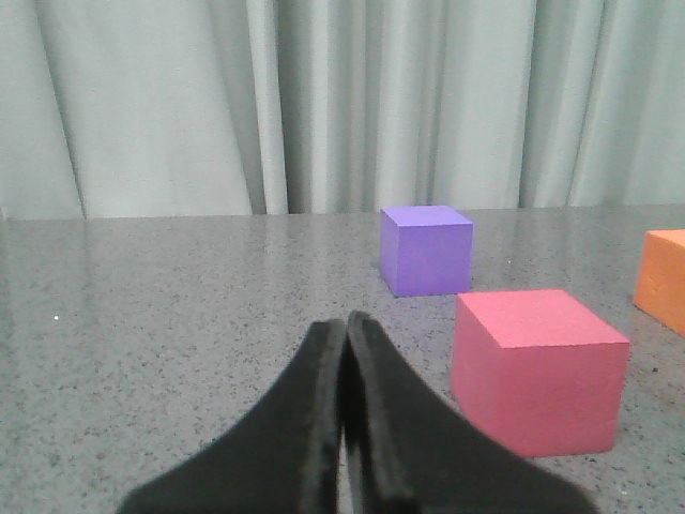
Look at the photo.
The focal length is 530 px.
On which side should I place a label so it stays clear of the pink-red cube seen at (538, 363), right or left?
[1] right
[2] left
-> 2
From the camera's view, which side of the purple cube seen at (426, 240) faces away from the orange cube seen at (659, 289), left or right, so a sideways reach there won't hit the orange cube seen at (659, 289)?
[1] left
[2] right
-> 1
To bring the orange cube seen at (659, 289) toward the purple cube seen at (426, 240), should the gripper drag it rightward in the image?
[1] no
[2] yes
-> 1
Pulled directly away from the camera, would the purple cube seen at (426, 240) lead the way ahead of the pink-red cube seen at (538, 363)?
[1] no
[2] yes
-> 2
